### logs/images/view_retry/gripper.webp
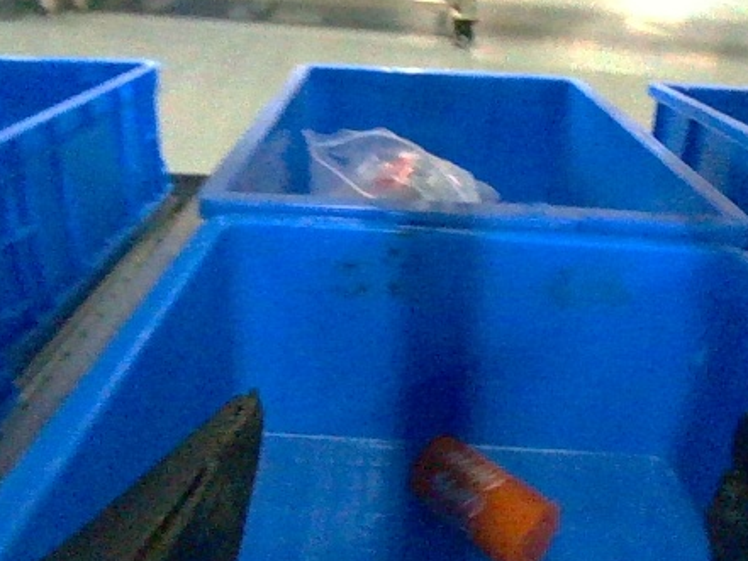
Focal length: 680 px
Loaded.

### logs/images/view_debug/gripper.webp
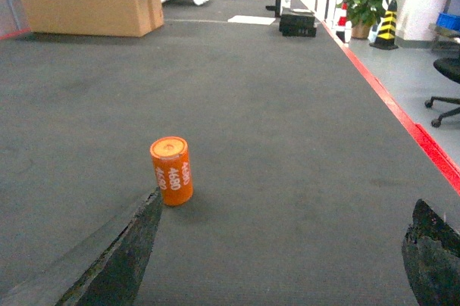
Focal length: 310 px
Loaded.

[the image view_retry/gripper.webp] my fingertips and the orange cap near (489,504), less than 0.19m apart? No.
